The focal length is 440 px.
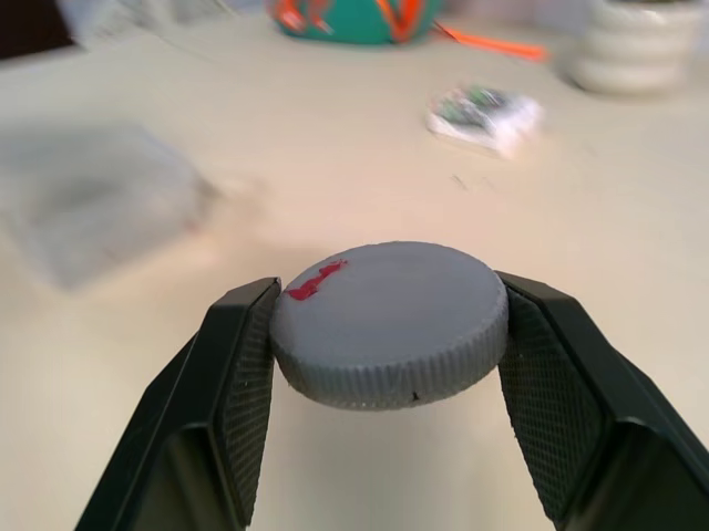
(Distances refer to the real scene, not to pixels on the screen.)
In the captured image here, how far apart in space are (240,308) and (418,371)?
0.111 feet

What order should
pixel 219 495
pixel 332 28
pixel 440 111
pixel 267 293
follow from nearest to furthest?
1. pixel 219 495
2. pixel 267 293
3. pixel 440 111
4. pixel 332 28

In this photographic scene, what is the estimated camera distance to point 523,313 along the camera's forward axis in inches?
3.17

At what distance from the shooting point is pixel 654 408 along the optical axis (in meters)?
0.059

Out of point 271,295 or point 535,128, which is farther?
point 535,128

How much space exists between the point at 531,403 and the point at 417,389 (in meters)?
0.022

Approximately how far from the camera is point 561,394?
0.066 m

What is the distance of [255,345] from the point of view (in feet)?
0.257

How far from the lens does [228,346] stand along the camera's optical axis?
2.74 inches

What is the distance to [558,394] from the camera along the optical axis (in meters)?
0.067

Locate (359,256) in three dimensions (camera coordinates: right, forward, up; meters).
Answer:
(0.002, 0.106, 0.002)

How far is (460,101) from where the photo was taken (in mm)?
391

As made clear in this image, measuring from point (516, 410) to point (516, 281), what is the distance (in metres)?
0.026

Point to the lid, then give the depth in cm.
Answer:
[390, 322], 7.9 cm

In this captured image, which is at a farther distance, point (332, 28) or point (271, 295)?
point (332, 28)

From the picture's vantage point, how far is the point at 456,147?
1.229 feet

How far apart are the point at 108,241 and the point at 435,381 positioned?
28.2cm

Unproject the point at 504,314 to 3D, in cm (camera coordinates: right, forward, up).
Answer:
(2.8, 8.0, -1.0)
